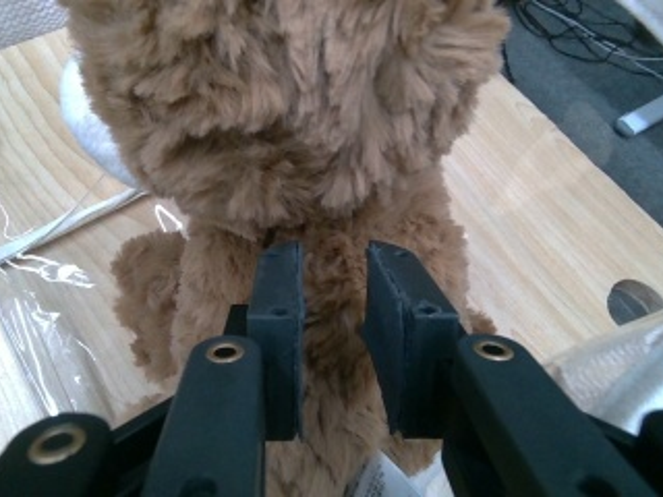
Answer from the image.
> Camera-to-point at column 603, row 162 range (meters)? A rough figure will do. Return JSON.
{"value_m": 1.4}
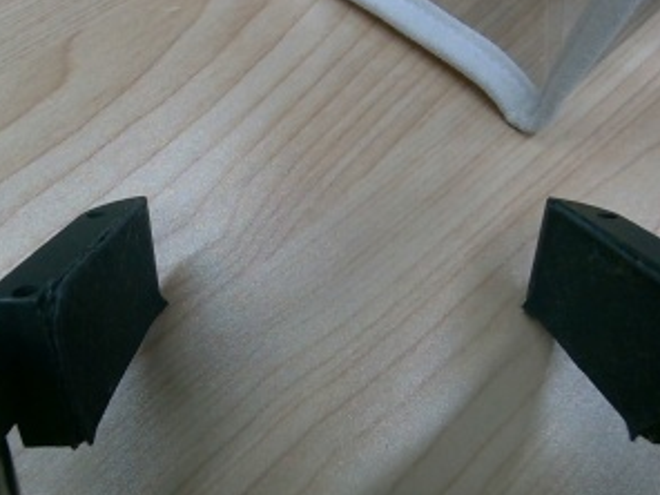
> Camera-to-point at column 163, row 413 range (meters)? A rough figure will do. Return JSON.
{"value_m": 0.1}
